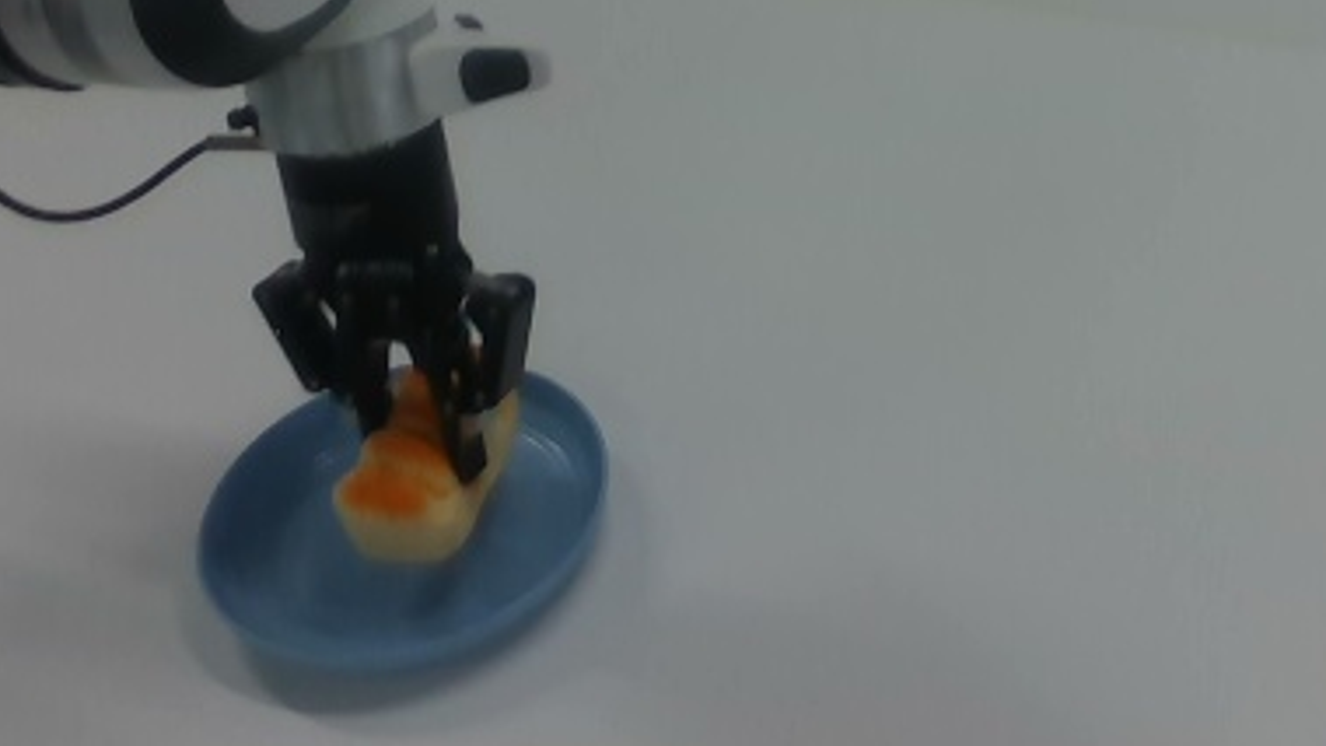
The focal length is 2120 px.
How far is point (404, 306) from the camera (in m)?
0.948
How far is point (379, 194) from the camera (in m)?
0.920
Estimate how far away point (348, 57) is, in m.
0.892
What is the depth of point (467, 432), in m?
0.979
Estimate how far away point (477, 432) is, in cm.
97.6
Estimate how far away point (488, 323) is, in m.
0.943
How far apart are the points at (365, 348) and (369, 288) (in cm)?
3.9
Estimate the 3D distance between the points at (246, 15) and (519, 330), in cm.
21.9
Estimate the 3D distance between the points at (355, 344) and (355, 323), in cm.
1.3
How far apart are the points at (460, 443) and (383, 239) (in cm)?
11.3
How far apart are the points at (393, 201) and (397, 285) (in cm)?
5.2
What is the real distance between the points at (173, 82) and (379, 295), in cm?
18.2
